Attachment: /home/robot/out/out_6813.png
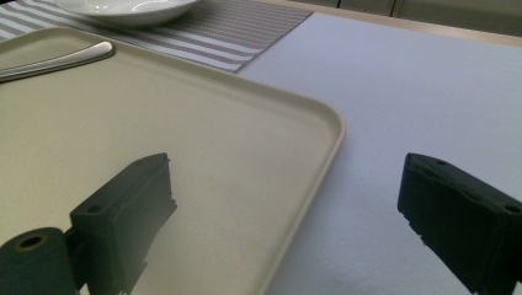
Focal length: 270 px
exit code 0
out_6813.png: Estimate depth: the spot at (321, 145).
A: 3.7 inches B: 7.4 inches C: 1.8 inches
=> B
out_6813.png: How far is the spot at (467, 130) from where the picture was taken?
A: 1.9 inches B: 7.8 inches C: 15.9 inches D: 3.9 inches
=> B
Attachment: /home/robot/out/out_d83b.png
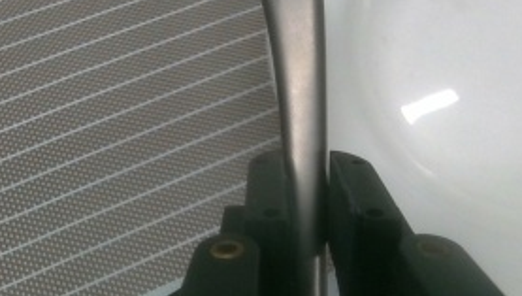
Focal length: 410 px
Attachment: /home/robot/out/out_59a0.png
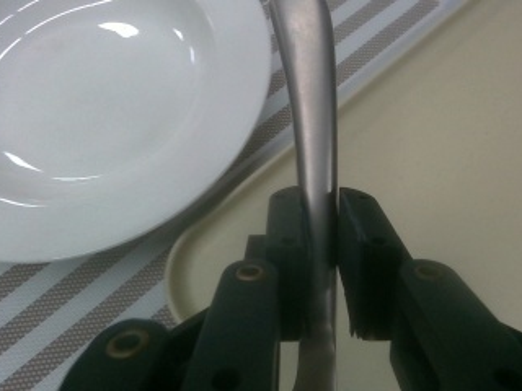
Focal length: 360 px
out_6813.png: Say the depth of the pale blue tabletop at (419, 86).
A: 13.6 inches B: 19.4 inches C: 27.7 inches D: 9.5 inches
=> D
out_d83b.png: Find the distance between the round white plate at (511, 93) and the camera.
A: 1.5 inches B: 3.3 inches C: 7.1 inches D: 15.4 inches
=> C
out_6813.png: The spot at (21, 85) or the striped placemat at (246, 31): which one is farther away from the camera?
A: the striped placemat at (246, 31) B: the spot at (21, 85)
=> A
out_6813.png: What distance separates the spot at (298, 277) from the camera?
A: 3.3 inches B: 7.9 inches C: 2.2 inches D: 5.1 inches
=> D
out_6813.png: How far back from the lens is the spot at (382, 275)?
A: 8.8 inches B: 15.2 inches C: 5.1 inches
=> C
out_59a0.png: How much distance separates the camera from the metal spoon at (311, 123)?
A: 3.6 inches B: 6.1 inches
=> A
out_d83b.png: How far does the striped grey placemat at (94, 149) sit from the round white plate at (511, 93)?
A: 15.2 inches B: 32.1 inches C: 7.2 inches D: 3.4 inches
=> C
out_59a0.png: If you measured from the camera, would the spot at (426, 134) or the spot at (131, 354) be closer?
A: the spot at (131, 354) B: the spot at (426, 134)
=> A
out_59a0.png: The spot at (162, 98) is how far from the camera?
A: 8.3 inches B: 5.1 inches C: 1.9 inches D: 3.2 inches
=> A
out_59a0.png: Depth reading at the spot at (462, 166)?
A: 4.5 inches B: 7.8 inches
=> B
